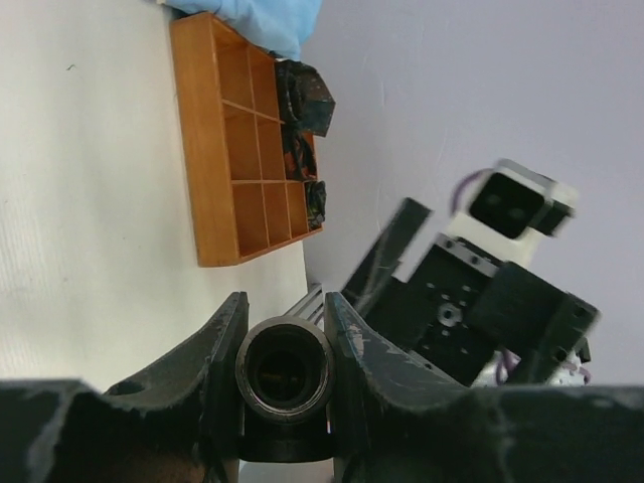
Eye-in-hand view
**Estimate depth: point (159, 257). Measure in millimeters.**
approximately 401 mm

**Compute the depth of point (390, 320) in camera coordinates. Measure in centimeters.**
approximately 29.4 cm

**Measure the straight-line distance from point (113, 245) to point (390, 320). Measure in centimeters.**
approximately 22.7 cm

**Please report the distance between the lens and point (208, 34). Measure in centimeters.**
approximately 42.9 cm

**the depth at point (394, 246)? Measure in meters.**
approximately 0.285 m

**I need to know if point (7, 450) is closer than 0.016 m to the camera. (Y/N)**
N

